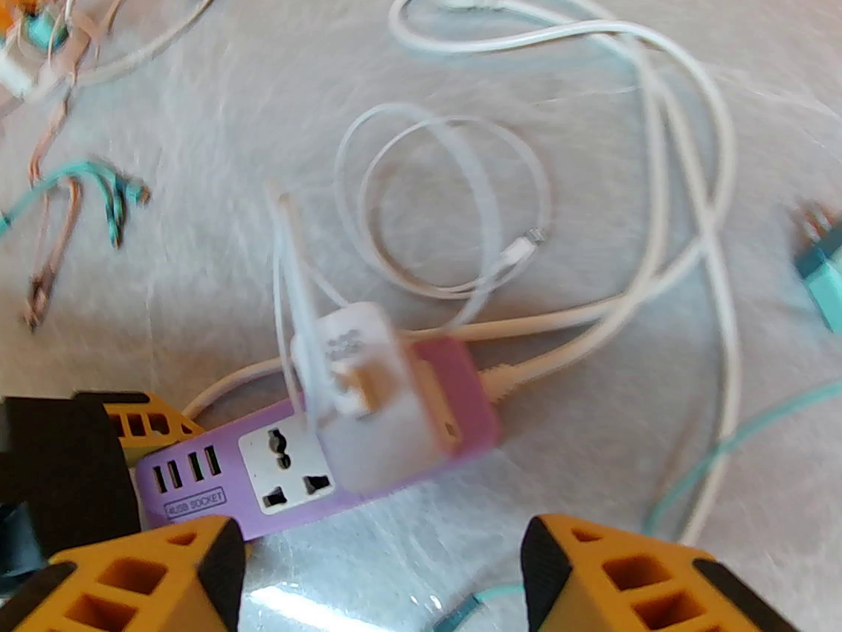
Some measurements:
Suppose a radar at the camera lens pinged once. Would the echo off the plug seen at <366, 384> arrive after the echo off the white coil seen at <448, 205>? No
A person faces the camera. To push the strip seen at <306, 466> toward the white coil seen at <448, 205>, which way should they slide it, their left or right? Left
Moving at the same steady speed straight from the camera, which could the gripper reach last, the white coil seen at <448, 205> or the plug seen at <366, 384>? The white coil
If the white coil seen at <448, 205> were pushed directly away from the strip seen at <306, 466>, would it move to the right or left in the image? Right
